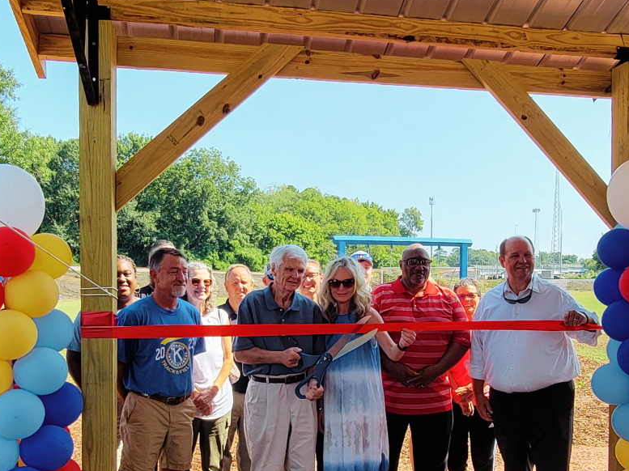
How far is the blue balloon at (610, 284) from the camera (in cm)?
323.0
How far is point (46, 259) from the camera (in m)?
2.709
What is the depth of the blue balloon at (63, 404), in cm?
266.8
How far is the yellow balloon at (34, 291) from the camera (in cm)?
255.5
